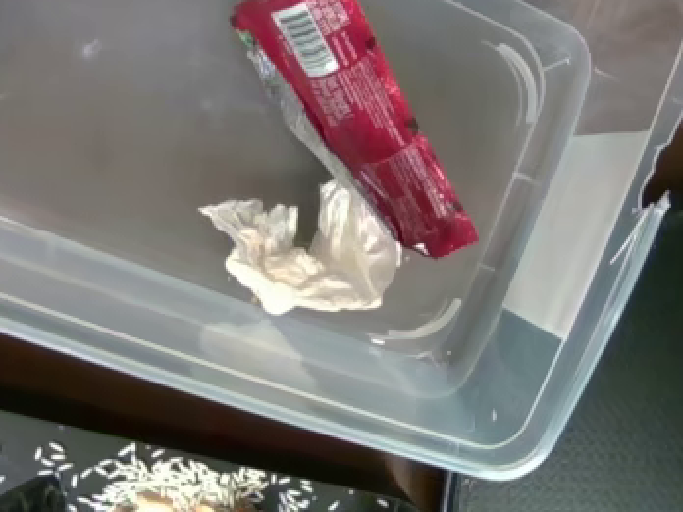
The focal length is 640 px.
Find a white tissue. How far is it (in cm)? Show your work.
Pixel: (330, 279)
Opposite edges: (228, 268), (392, 237)
Apparent size = √((392 - 228)² + (268 - 237)²) = 167 px
Real size ≈ 7.3 cm
Depth = focal length · real size / apparent size = 640 · 7.3 / 167 = 28.0 cm
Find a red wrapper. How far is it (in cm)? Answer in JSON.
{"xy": [303, 22], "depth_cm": 27.0}
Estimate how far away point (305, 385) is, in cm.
27.4
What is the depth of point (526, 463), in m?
0.218
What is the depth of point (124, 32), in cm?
27.9
